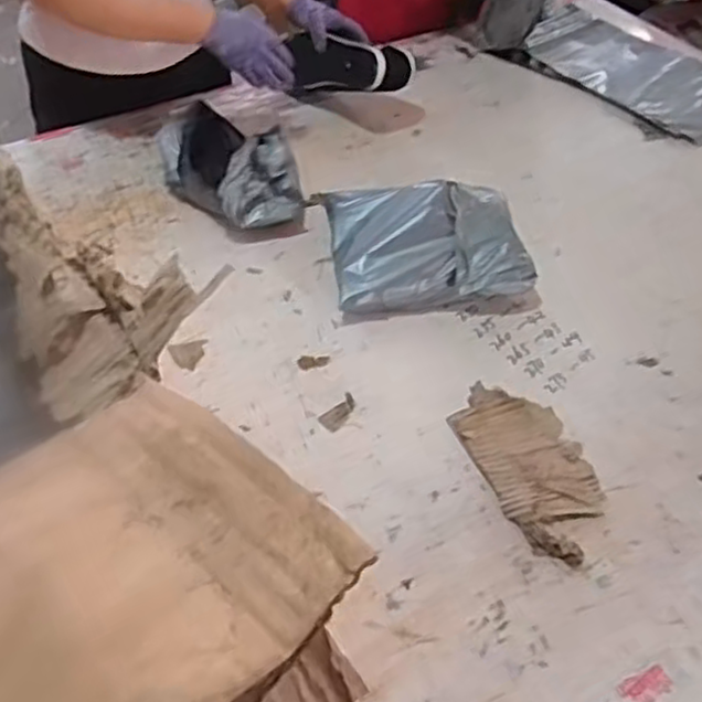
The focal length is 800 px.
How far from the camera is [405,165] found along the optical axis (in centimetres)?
126.5

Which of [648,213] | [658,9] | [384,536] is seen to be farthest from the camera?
[658,9]

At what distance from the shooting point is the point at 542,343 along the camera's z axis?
105.7cm

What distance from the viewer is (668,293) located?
1134 millimetres

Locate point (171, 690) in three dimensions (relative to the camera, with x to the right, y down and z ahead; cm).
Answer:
(-5.0, 9.4, 22.7)

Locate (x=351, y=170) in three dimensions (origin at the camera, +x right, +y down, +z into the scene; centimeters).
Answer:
(0.1, -29.4, 129.3)

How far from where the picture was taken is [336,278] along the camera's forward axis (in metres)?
1.085

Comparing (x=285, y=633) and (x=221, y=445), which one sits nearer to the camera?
(x=285, y=633)

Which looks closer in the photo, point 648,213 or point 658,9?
point 648,213

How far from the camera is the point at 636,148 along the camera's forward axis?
4.596 ft

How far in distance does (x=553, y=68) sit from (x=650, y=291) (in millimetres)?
656

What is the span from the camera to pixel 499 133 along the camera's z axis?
144.6 centimetres

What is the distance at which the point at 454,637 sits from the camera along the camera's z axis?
77.7cm

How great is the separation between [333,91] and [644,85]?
0.644m

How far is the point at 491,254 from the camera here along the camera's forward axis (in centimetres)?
107.3

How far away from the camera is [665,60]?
168.6 centimetres

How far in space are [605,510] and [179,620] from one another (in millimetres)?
721

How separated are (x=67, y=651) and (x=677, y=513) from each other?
0.794m

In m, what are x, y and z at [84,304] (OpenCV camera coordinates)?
(-0.127, -0.022, 0.376)

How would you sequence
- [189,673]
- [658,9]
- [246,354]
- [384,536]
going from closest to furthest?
[189,673] < [384,536] < [246,354] < [658,9]

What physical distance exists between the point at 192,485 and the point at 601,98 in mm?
1433

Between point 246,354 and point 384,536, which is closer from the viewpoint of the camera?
point 384,536

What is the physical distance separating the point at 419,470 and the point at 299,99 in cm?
80.0
